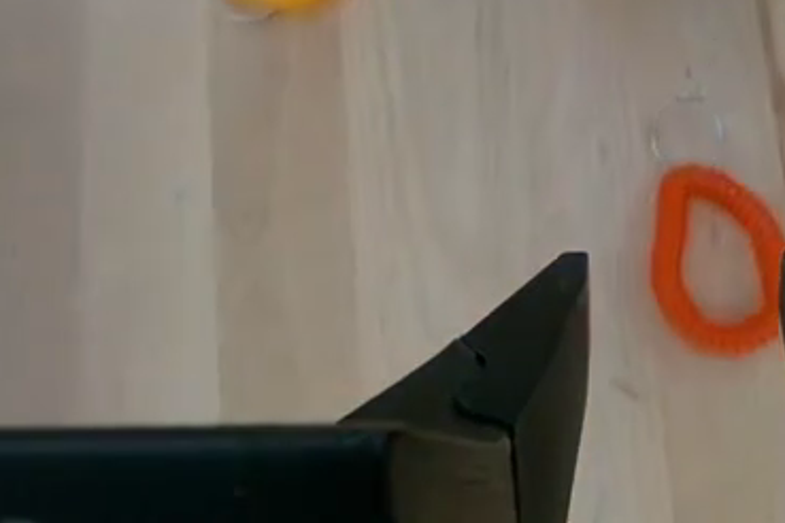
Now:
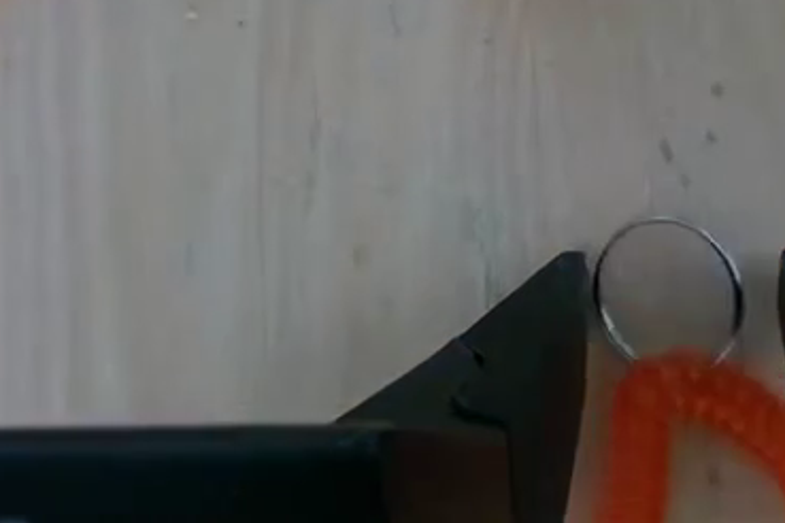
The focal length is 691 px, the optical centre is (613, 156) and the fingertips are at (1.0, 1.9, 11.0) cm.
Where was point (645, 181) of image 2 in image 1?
[678, 87]
